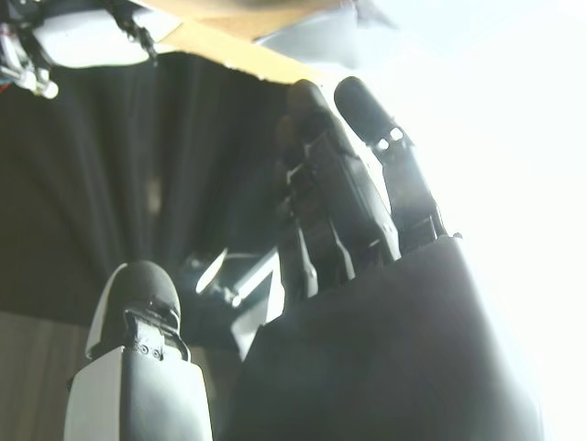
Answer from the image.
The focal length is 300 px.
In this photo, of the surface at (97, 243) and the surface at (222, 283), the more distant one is the surface at (97, 243).
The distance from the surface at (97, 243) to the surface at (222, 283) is 46 cm.
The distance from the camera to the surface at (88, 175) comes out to 68 cm.
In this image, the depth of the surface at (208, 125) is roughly 70 cm.
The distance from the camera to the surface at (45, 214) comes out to 68 cm.
